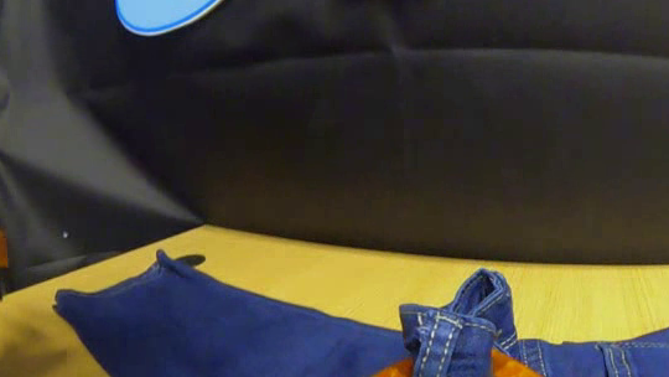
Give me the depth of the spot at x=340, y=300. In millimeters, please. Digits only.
414
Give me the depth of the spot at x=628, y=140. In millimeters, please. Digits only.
286
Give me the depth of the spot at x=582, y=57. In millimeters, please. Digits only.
277
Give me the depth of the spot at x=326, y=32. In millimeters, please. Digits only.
391
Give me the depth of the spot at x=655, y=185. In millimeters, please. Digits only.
288
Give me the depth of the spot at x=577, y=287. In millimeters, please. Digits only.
339
